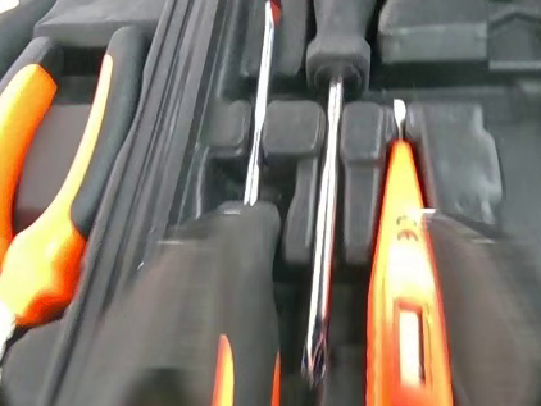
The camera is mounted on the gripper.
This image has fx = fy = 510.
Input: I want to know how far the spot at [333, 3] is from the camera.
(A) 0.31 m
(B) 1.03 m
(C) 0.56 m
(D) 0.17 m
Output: D
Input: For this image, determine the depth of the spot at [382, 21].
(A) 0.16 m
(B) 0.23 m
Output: A
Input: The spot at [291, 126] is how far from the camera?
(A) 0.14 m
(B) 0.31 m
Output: A
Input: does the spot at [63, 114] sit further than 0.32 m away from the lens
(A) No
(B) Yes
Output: A
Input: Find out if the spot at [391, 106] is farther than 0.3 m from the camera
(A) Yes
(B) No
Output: B
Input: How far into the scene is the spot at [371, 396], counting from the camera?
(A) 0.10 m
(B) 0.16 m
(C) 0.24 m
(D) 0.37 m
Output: A
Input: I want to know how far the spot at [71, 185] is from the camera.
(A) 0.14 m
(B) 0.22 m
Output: A
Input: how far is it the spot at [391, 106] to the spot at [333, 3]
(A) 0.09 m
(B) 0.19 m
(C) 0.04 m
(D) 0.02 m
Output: C
